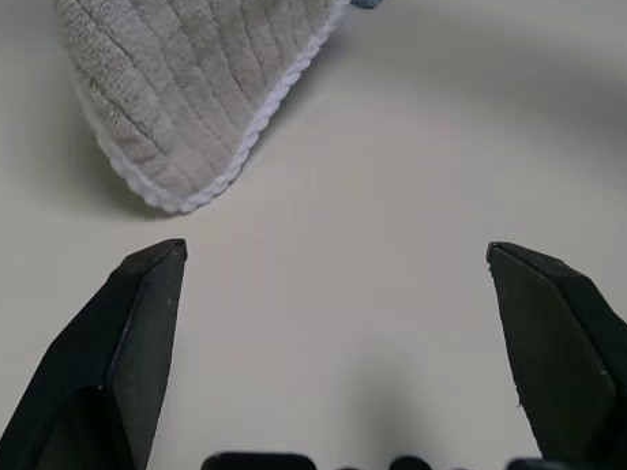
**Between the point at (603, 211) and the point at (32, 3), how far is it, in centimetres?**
~38.7 cm.

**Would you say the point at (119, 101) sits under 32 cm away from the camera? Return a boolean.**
True

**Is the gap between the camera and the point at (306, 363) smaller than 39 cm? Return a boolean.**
True

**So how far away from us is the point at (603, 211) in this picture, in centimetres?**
~27.0 cm.

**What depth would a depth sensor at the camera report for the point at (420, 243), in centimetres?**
~23.5 cm.

